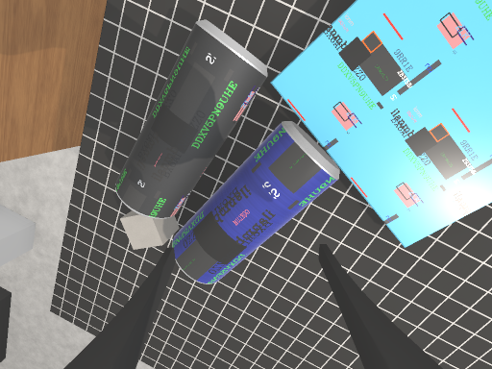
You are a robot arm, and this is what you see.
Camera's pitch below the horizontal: 68 deg
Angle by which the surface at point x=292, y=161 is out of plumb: 77 deg
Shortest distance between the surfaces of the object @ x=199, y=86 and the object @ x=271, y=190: 1 cm
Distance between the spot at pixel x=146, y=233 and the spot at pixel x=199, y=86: 13 cm
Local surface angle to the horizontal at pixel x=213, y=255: 7 deg
